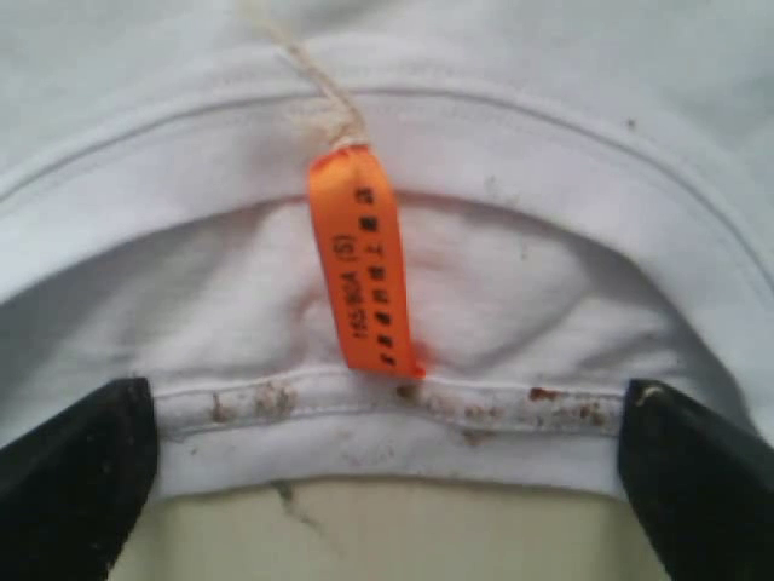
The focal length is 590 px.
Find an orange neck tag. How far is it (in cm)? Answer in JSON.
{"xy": [360, 262], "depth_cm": 9.6}
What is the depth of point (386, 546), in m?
0.134
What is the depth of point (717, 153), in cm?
11.1
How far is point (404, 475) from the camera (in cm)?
12.9
